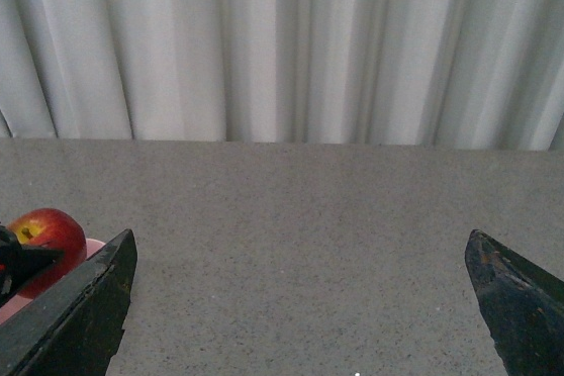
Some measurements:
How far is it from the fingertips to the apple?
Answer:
344mm
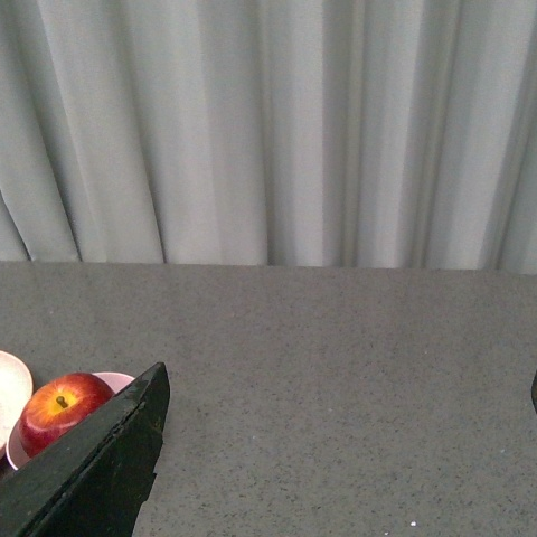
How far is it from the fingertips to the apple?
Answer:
339mm
